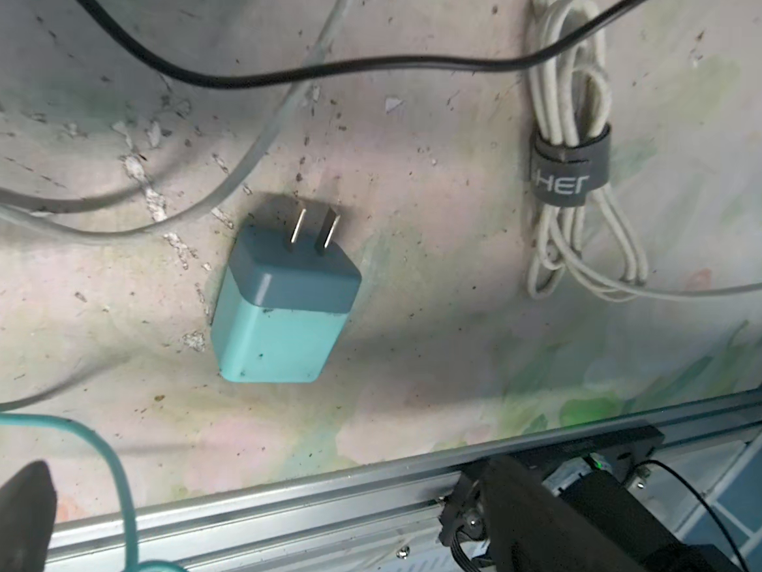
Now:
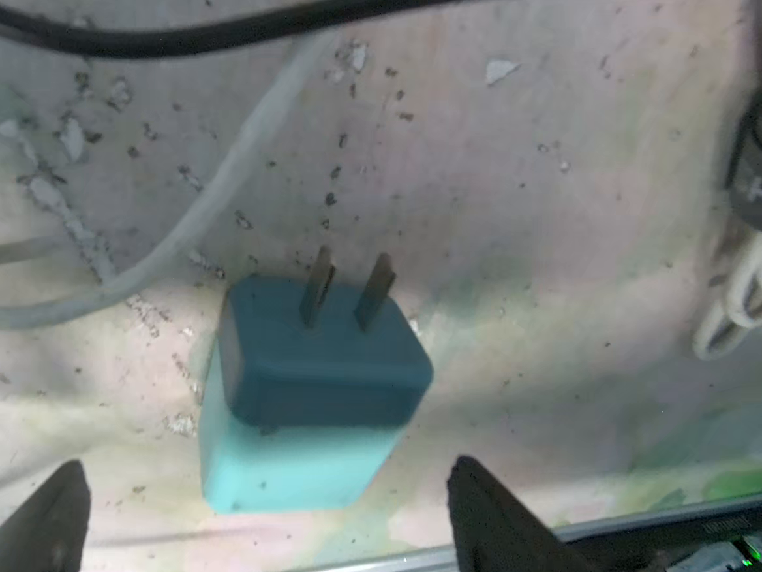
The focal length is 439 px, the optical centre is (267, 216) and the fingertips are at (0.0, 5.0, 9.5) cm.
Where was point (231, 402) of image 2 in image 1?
[242, 291]
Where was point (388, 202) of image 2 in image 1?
[333, 181]
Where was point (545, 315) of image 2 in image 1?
[432, 263]
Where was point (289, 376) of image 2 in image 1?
[279, 273]
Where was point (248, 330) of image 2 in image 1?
[253, 249]
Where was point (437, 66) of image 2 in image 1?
[358, 100]
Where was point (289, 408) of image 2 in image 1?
[279, 295]
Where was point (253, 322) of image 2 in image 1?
[254, 246]
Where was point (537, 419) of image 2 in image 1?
[435, 346]
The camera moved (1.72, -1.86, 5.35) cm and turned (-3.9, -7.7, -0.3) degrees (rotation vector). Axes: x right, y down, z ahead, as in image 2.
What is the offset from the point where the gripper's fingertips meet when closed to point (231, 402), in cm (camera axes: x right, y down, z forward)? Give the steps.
Match in image 1: (242, 291)
Lens distortion: small
Without the rotation = (242, 291) rotated by (3.9, 7.7, 0.3) degrees = (301, 261)
Shift in y = 261 - 402 = -141 px
Pixels from centre = 261 - 216 = 45 px
Depth = (focal length * move down - pixels from centre * move ahead) / shift = (439 * (-1.86) - 45 * 5.35) / (-141) = (-816.54 - 240.75) / (-141) = -1057.29 / (-141) = 7.5 cm
Right of the camera ~ -0.6 cm
Down from the camera ~ 3.0 cm
From the fingertips = (right, down, depth) - fingertips = (-0.6, 3.0, 7.5) - (0.0, 5.0, 9.5) = (-0.6, -2.0, -2.0) cm
Between the fingers? no
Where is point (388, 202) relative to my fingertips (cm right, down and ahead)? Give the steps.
Match in image 1: (333, 181)
Lens distortion: small
Without the rotation = (333, 181) rotated by (3.9, 7.7, 0.3) degrees = (396, 150)
Shift in y = 150 - 202 = -52 px
Pixels from centre = 150 - 216 = -66 px
Depth = (focal length * move down - pixels from centre * move ahead) / shift = (439 * (-1.86) - (-66) * 5.35) / (-52) = (-816.54 - (-353.1)) / (-52) = -463.44 / (-52) = 8.9 cm
Right of the camera = (x - centre x) * depth / focal length = (388 - 267) * 8.9 / 439 = 2.5 cm
Down from the camera = (y - centre y) * depth / focal length = (202 - 216) * 8.9 / 439 = -0.3 cm
From the fingertips = (right, down, depth) - fingertips = (2.5, -0.3, 8.9) - (0.0, 5.0, 9.5) = (2.5, -5.3, -0.6) cm
Between the fingers? no
